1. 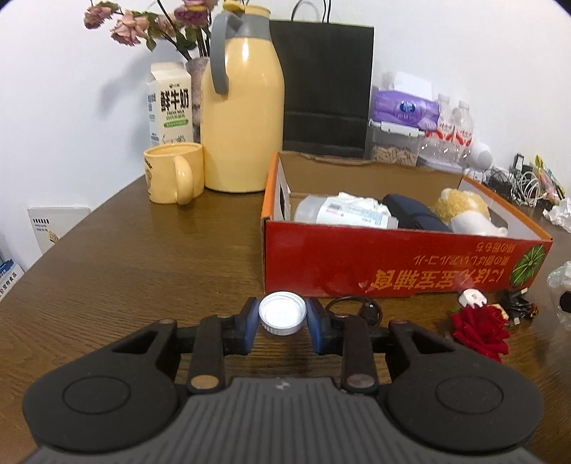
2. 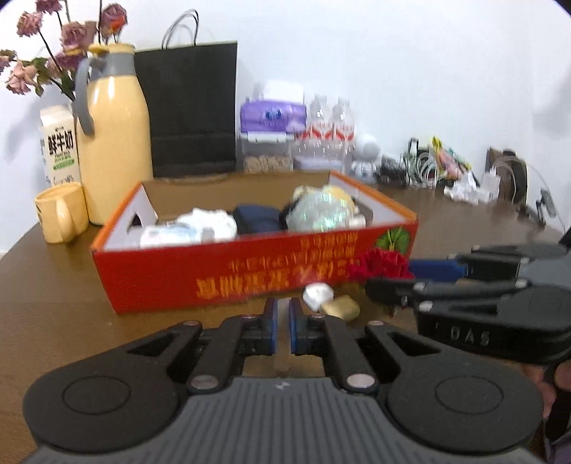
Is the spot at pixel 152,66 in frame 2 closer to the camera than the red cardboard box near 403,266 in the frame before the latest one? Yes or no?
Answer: No.
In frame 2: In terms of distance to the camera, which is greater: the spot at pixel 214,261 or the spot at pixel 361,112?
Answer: The spot at pixel 361,112.
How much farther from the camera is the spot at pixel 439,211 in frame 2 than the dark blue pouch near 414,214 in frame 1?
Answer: 25.8 cm.
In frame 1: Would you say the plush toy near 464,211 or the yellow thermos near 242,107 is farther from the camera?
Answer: The yellow thermos.
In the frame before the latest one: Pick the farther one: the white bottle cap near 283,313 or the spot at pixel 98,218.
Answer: The spot at pixel 98,218.
